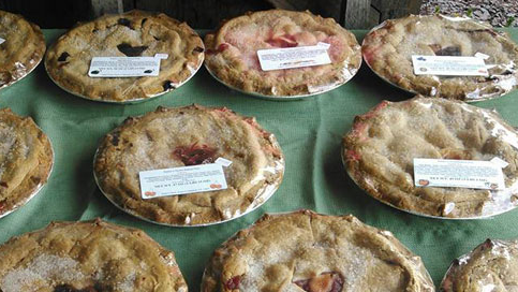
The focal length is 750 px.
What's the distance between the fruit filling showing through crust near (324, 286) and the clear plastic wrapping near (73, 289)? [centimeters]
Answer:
About 25.6 centimetres
